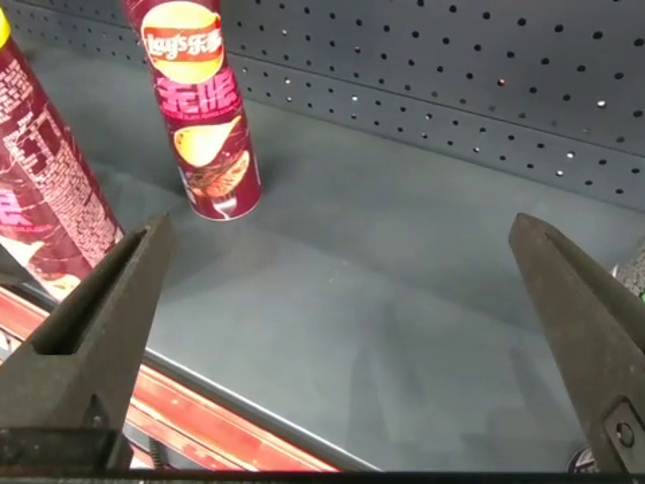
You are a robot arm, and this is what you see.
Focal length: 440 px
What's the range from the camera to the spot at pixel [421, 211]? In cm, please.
38.8 cm
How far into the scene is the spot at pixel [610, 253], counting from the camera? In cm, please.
36.1 cm
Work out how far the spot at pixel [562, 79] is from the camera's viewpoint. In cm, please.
34.4 cm
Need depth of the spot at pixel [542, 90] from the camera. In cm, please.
35.6 cm
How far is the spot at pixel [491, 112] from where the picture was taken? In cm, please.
38.7 cm
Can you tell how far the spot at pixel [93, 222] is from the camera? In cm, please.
25.0 cm
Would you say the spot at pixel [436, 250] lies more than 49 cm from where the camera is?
no
